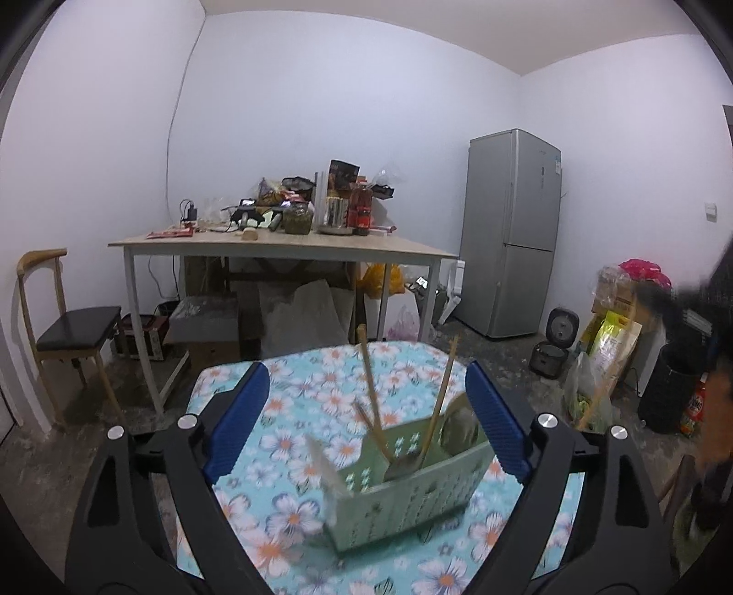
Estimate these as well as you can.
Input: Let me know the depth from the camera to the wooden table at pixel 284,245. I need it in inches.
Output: 32.5 inches
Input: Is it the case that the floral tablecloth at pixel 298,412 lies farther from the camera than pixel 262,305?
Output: no
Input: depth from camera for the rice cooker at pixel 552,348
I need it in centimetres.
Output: 158.8 centimetres
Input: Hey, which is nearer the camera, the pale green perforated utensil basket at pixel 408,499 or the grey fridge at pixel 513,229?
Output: the pale green perforated utensil basket
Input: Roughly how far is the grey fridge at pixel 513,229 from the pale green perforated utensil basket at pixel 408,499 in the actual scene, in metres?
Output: 2.014 metres
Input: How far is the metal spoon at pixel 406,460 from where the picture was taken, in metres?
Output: 0.184 metres
